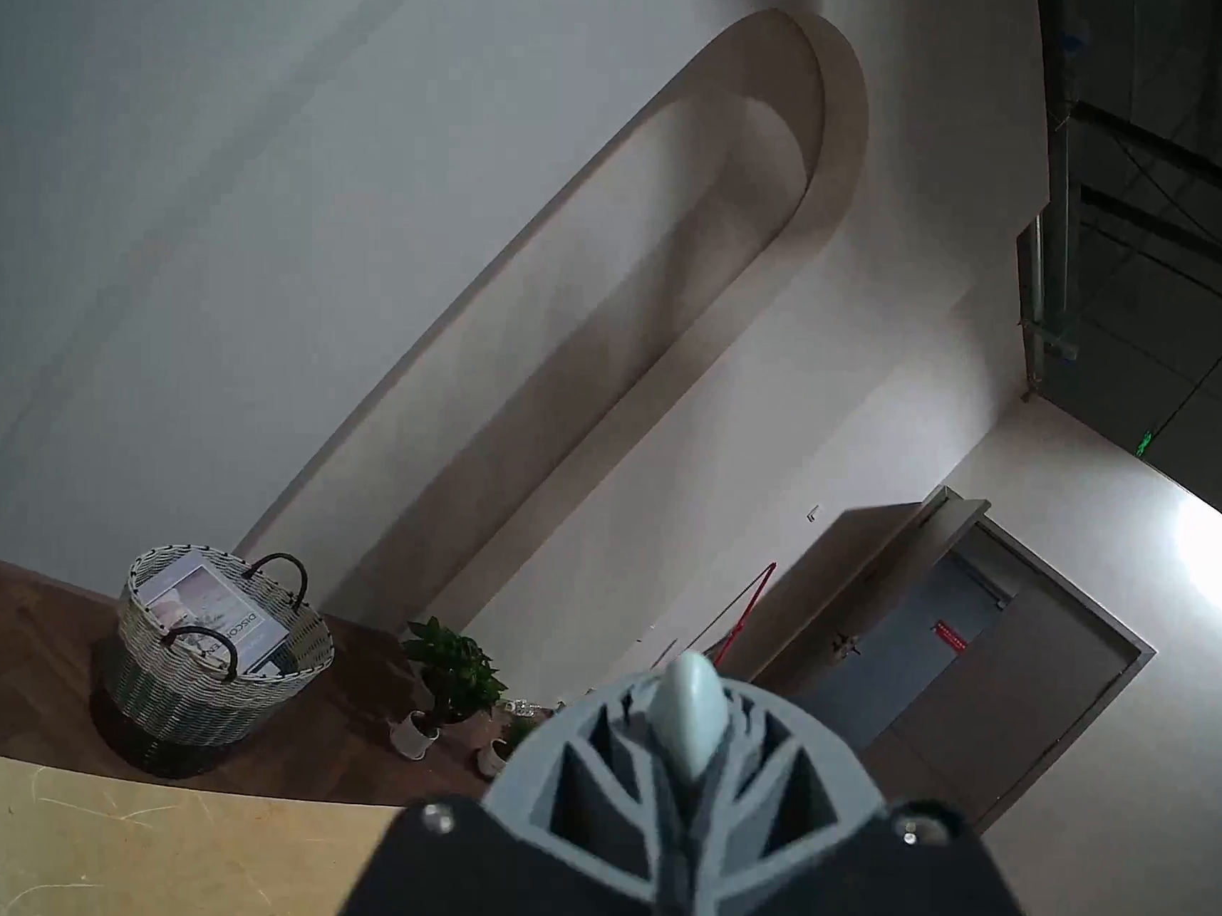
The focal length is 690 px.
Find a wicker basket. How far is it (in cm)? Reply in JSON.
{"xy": [194, 708], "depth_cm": 109.3}
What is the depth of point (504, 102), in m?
1.308
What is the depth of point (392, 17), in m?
1.098
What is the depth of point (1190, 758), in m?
3.302
